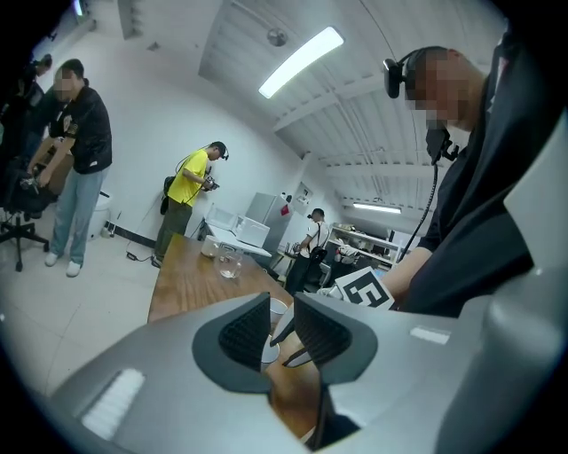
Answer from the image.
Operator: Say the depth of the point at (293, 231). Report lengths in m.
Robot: The camera is 2.79 meters from the point at (293, 231).
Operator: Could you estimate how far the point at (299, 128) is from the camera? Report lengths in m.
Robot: 2.16 meters, roughly.
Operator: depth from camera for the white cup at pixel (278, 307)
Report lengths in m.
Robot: 0.38 meters from the camera.
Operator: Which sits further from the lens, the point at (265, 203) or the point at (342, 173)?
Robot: The point at (342, 173) lies farther out.
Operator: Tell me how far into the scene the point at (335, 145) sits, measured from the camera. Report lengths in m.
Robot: It's 2.20 meters away.
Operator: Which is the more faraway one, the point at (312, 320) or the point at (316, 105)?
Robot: The point at (316, 105) is more distant.
